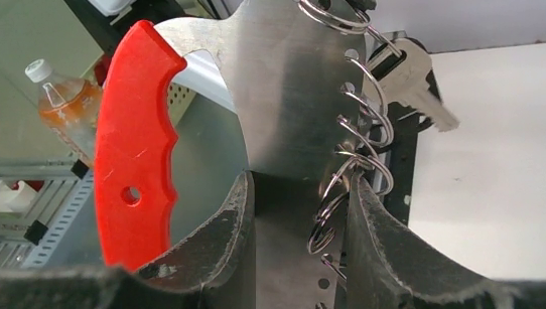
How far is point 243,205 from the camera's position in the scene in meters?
0.116

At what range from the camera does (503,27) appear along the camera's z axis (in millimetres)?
623

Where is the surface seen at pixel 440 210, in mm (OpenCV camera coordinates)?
(184, 62, 465)

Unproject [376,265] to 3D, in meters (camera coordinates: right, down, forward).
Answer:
(0.018, 0.019, 0.075)

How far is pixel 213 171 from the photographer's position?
63.7 cm

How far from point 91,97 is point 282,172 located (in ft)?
1.818

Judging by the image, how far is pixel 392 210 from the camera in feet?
1.610

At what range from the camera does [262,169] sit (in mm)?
143

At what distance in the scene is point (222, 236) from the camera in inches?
3.67

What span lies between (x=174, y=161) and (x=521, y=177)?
1.572 feet

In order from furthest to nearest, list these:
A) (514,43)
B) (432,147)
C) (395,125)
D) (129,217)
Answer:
(514,43)
(395,125)
(432,147)
(129,217)

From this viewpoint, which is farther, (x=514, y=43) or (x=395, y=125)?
(x=514, y=43)

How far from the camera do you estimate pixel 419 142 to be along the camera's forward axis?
1.760 ft

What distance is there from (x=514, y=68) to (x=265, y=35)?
53.7 cm

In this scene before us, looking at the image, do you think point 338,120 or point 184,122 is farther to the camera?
point 184,122

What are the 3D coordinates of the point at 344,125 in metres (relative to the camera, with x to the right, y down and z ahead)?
(0.022, -0.009, 0.133)

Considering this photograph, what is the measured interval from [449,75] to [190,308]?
627mm

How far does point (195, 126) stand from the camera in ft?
2.374

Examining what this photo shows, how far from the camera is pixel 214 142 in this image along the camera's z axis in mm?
680

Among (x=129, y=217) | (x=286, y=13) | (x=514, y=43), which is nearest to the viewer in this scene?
(x=286, y=13)

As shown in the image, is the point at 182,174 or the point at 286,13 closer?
the point at 286,13

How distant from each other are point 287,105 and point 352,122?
0.068ft
